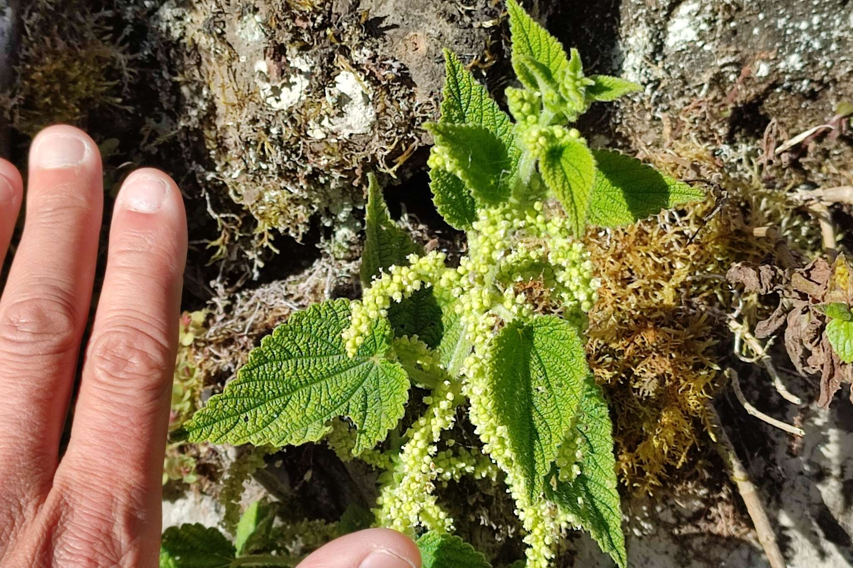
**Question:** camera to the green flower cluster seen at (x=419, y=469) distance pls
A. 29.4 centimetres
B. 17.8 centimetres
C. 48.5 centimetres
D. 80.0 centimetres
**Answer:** B.

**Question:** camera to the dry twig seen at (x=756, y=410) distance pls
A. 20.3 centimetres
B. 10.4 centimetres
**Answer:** A.

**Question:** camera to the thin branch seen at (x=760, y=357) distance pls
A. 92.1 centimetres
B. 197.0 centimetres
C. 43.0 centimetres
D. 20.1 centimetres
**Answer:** D.

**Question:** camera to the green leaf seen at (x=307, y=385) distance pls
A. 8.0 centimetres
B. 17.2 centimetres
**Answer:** B.

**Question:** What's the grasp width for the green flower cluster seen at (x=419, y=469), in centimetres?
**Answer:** 1.1 centimetres

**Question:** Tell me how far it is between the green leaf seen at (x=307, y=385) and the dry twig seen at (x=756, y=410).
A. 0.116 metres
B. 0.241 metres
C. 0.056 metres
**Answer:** A.

